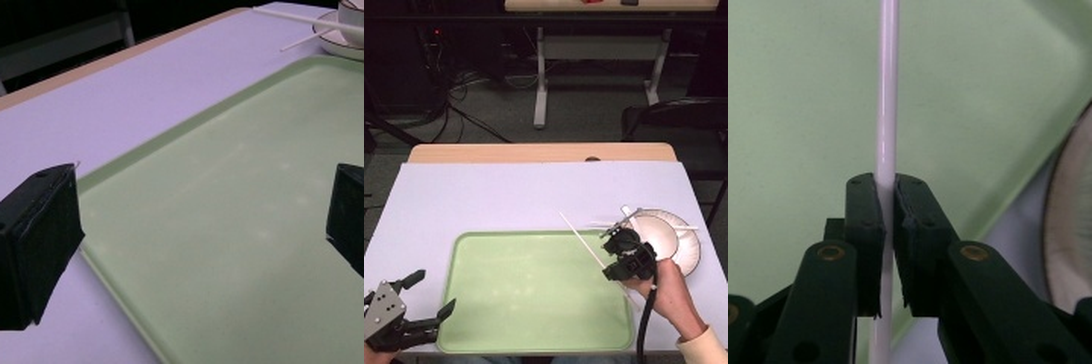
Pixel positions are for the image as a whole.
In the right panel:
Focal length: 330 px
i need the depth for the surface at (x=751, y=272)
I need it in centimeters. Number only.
16

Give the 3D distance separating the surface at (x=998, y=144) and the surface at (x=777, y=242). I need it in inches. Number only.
5

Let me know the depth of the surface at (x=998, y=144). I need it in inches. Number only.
7

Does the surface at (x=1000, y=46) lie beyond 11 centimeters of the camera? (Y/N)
Y

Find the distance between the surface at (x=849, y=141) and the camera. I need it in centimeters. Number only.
16

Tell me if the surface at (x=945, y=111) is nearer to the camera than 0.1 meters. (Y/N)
N

